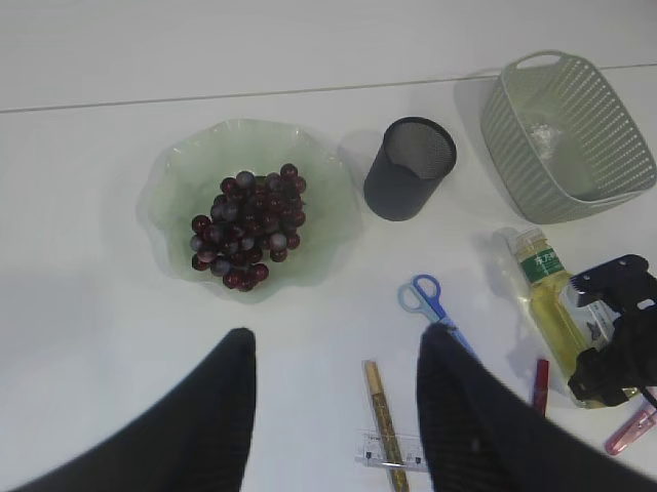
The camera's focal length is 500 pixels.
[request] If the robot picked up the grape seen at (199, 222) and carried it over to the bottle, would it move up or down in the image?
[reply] down
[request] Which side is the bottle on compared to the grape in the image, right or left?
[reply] right
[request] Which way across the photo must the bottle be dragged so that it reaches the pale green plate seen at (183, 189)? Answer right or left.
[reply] left
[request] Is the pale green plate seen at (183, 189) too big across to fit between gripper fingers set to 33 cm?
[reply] no
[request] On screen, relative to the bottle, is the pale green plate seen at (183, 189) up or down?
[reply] up
